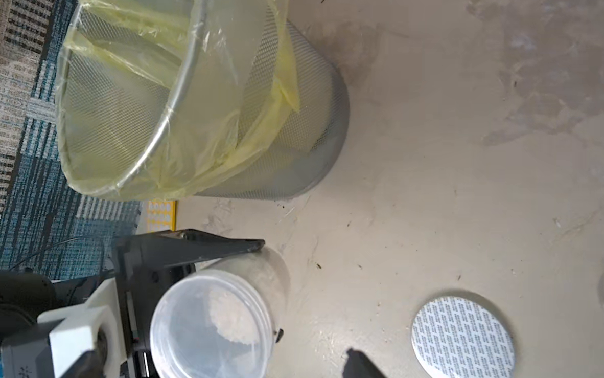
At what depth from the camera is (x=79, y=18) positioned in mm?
355

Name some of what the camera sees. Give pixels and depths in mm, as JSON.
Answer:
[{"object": "lid", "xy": [211, 341], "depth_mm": 151}]

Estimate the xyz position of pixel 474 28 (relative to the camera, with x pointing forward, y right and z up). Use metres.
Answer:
(0.411, 0.176, 0.159)

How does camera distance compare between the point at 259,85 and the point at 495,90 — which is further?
the point at 495,90

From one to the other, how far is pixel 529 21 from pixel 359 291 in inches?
12.17

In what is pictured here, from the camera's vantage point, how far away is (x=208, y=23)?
0.741ft

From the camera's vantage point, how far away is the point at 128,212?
780mm

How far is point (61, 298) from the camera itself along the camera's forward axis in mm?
233

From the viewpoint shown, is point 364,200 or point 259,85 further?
point 364,200

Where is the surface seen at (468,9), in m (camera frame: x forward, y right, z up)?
(0.416, 0.172, 0.180)

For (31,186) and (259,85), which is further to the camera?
(31,186)

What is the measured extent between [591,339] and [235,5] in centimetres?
37.4

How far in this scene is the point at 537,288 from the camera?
1.189ft

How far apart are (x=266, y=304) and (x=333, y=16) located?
0.445 metres

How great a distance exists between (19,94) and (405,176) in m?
0.647

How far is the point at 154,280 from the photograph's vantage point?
222mm

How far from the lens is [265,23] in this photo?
257mm

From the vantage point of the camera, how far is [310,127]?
40.1cm
